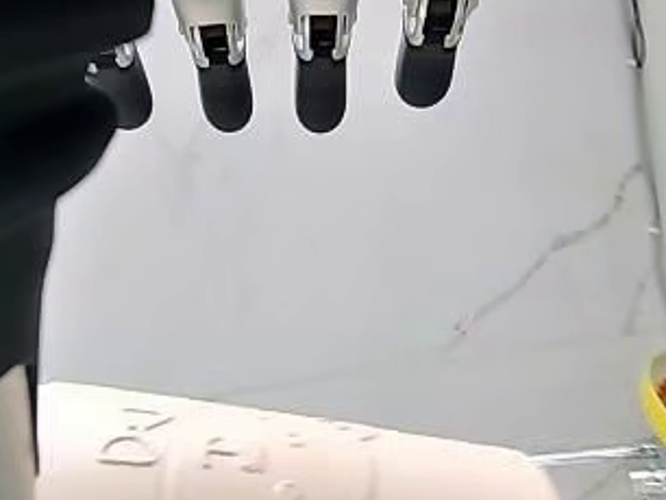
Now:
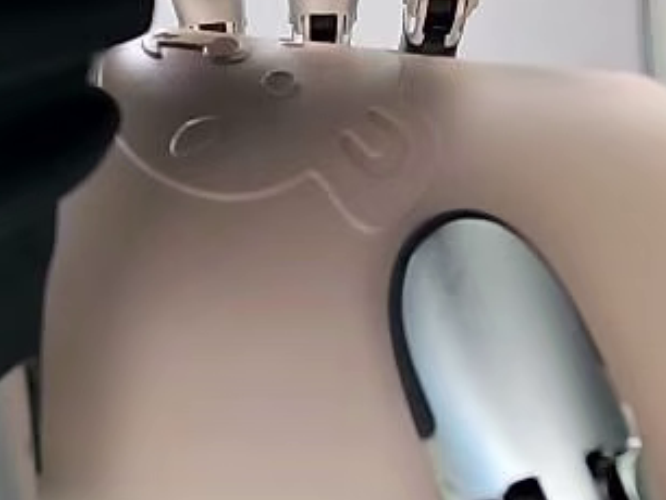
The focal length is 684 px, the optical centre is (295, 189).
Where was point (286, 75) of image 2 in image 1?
moved
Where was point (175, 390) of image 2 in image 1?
out of view
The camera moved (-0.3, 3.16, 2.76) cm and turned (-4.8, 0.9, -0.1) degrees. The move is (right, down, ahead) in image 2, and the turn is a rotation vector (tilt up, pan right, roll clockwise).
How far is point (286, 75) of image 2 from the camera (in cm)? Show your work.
Match in image 1: it moved, so can't triangulate
Estimated depth ~ 10.6 cm
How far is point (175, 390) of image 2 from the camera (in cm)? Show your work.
Match in image 1: out of view, so can't triangulate
Estimated depth ~ 9.7 cm
